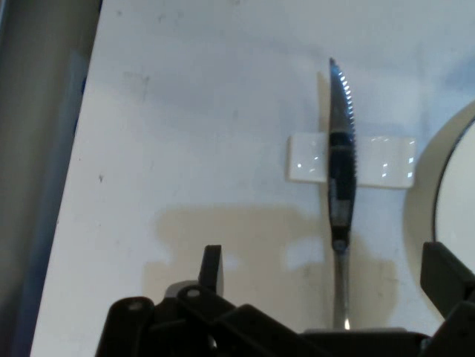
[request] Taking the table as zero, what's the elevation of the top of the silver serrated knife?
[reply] about 1.9 cm
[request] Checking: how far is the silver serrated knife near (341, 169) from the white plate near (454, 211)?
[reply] about 7.0 cm
